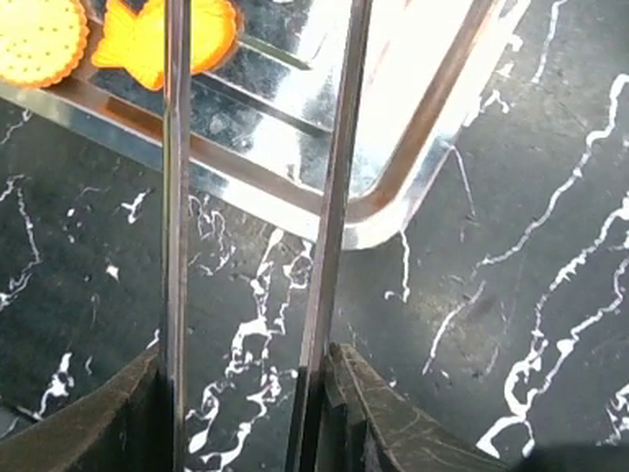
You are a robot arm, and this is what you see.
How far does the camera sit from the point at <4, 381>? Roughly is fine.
approx. 33 cm
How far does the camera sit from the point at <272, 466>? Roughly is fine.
approx. 33 cm
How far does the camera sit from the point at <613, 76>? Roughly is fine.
approx. 28 cm
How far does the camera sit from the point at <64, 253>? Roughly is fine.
approx. 31 cm
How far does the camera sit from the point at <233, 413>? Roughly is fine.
approx. 33 cm
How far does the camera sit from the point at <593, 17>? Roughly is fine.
approx. 27 cm
